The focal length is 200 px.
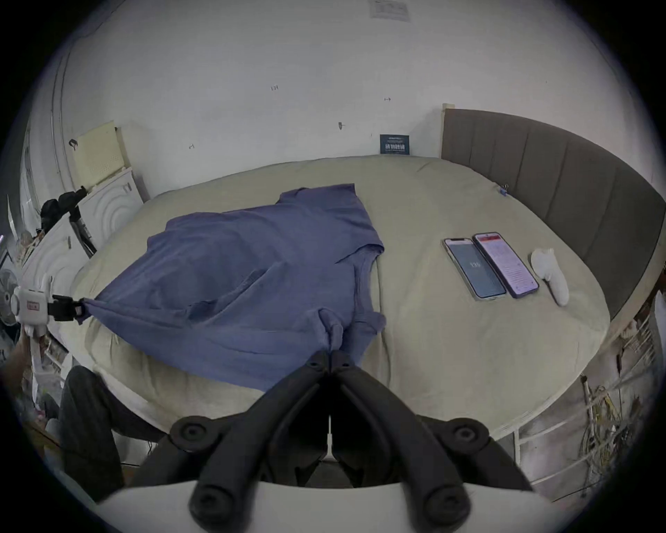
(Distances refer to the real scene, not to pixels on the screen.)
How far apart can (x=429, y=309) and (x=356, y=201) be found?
0.958 feet

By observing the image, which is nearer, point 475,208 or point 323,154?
point 475,208

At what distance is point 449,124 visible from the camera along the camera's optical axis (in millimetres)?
734

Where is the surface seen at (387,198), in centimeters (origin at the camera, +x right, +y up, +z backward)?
(14.1, 17.8, -48.2)

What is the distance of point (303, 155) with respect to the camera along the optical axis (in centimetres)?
102.0

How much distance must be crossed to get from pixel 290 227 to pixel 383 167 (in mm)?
566

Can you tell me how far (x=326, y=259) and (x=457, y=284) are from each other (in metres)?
0.210

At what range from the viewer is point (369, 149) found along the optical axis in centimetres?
100.0

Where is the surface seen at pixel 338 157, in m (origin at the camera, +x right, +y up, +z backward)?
(0.033, 0.636, -1.030)

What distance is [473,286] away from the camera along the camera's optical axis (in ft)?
0.843

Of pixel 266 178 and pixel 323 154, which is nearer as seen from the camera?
pixel 266 178

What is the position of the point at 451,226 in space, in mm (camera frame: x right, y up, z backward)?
(253, 88, -369)

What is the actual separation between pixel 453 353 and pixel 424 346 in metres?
0.040

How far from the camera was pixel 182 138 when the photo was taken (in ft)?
2.854

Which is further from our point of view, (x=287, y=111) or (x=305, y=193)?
(x=287, y=111)

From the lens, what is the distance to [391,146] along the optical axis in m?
0.980

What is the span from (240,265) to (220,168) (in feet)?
3.702

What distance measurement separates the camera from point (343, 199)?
1.453 feet

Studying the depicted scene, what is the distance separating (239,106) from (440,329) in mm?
1338

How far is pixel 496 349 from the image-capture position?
18.2 centimetres

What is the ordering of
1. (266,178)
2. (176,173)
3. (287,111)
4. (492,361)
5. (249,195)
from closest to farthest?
(492,361), (249,195), (266,178), (287,111), (176,173)

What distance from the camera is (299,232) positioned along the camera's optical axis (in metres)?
0.357

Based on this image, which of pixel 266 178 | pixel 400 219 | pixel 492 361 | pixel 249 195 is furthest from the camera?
pixel 266 178
